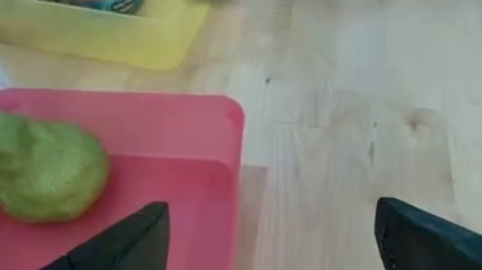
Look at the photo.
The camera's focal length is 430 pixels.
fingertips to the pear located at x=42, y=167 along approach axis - 0.149 m
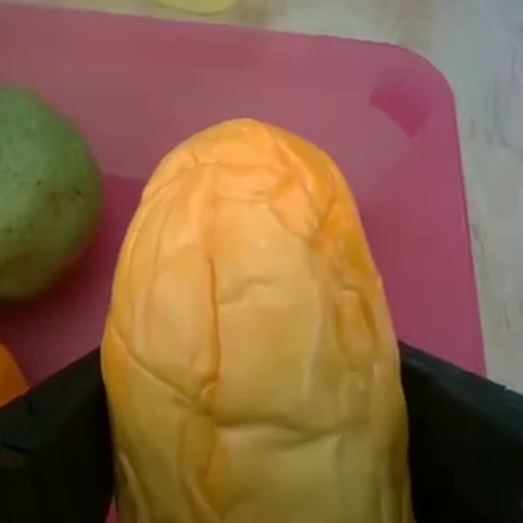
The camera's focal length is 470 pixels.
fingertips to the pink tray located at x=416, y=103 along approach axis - 0.124 m
